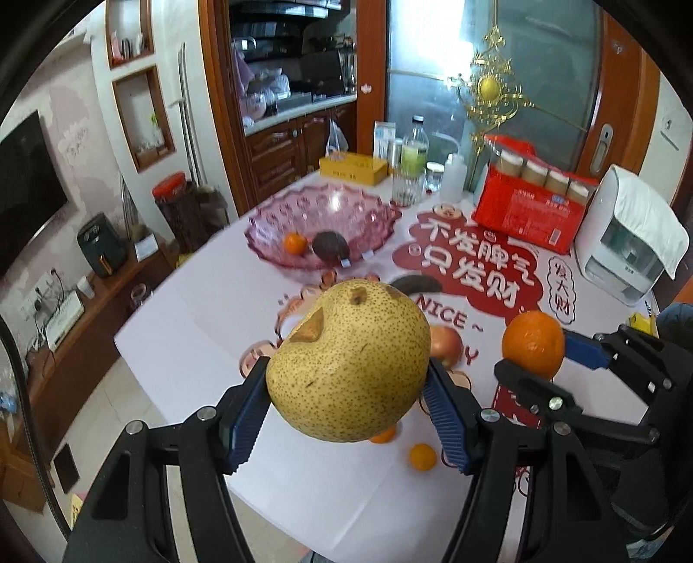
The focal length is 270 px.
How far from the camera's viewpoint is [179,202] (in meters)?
1.137

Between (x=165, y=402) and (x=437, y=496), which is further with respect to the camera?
(x=165, y=402)

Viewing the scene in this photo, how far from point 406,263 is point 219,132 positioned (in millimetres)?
1188

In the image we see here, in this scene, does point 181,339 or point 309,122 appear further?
point 309,122

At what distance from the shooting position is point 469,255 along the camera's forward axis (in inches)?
20.04

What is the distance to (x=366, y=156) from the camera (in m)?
0.723

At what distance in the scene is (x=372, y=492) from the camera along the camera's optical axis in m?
0.251

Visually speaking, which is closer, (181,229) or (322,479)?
(322,479)

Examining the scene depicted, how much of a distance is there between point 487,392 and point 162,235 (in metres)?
1.783

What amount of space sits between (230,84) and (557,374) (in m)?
1.530

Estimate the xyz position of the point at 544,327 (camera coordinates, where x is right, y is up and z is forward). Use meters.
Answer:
(0.116, -0.020, 0.122)

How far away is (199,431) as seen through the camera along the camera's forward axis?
6.4cm

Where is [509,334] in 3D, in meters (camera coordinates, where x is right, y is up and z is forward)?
(0.097, -0.024, 0.134)

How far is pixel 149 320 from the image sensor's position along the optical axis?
0.410m

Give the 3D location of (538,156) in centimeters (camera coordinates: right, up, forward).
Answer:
(53.1, 37.7, 51.4)

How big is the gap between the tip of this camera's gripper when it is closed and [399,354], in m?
0.048

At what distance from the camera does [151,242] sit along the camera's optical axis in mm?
1166

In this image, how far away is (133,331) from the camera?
1.287ft

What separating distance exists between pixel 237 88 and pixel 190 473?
145.7 centimetres

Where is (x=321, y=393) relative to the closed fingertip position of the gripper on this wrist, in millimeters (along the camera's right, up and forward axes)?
(-7, 2, -48)

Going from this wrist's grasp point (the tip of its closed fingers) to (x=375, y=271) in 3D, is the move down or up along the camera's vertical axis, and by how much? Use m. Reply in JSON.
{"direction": "up", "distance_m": 0.075}

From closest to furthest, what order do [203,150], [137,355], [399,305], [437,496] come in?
[399,305], [437,496], [137,355], [203,150]

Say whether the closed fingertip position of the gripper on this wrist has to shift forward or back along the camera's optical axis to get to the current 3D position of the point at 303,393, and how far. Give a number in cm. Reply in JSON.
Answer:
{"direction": "back", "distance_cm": 4.7}

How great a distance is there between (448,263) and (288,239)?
1.022ft

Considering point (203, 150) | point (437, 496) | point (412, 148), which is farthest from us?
point (203, 150)

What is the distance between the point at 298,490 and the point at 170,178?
1.498m

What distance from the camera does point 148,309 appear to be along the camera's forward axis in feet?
1.400
